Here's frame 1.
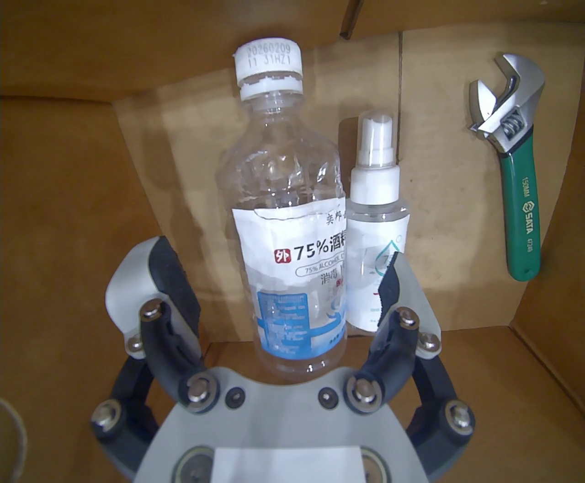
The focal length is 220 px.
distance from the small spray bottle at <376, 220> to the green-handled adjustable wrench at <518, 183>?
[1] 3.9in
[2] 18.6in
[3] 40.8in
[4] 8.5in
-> 1
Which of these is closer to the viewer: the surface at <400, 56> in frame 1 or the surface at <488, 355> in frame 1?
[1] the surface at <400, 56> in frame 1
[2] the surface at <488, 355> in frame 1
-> 1
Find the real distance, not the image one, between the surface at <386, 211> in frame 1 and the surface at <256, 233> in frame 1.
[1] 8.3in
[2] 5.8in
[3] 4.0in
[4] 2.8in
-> 4
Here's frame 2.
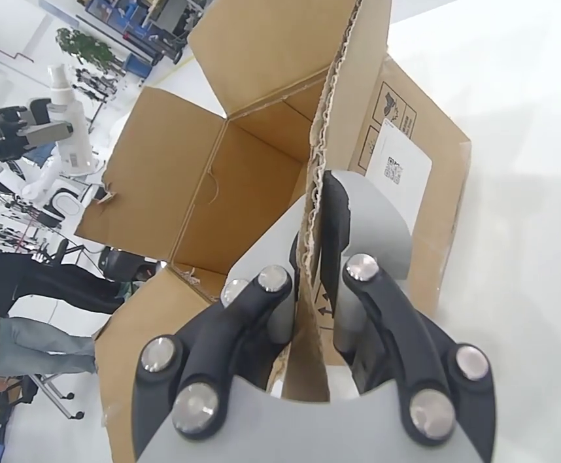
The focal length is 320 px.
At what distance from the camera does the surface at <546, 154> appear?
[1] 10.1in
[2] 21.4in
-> 1
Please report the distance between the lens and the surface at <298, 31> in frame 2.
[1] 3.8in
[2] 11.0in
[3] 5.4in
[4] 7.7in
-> 2
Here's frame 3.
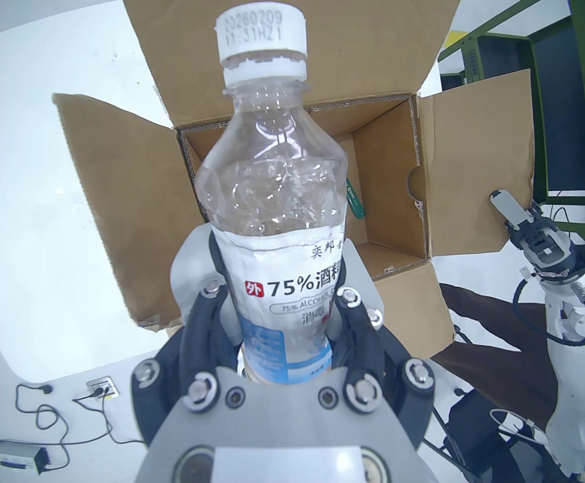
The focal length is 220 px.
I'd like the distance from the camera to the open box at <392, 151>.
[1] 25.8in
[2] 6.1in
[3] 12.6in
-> 3
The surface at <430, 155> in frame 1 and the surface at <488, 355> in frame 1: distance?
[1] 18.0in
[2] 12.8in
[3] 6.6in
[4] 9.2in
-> 3
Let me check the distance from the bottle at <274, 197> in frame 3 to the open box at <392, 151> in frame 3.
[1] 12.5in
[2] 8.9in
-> 1
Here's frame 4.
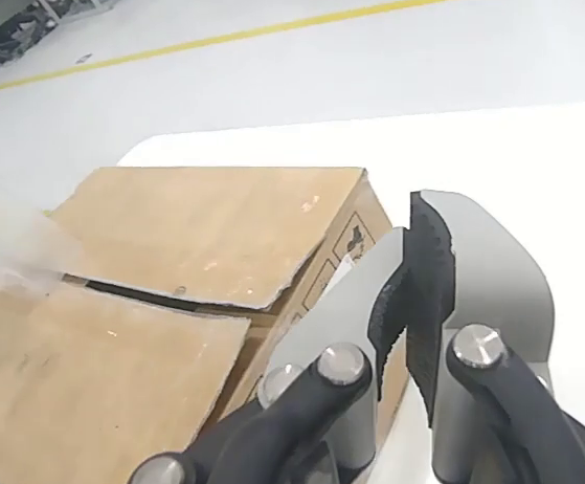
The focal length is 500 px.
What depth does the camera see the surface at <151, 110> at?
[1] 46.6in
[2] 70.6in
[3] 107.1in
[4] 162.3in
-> 3
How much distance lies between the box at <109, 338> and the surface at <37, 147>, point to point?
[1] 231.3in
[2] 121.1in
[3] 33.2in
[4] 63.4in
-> 2
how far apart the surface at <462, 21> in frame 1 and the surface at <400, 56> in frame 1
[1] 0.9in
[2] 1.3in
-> 2
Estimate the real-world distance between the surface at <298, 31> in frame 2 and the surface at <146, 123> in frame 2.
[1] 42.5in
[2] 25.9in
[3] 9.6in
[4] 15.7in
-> 3
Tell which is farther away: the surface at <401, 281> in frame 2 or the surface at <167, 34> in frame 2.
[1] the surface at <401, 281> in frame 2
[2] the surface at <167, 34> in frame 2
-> 2
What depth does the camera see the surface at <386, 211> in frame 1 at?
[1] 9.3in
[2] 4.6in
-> 2
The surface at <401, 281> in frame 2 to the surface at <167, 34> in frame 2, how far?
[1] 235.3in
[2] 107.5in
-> 1
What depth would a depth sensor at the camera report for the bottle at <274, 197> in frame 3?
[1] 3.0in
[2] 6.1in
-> 1
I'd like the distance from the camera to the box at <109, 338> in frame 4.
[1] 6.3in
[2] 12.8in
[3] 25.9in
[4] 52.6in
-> 2
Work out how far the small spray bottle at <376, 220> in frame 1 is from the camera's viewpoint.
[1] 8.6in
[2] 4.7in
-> 2
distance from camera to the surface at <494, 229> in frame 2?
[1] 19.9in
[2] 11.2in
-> 2
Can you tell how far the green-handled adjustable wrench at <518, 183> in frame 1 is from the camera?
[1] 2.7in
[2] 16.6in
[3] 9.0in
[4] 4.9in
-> 4
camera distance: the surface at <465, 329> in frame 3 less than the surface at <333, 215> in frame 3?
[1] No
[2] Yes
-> 1
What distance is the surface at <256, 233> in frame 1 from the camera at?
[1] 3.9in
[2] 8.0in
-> 1
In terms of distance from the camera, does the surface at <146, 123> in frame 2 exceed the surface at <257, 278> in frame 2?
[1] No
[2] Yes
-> 2
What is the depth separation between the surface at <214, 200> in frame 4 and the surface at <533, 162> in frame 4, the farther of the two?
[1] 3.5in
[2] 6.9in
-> 1
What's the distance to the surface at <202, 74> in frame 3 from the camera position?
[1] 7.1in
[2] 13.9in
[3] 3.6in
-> 1
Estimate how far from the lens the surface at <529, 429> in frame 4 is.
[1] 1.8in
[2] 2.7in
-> 2
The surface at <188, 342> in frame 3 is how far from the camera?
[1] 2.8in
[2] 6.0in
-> 1
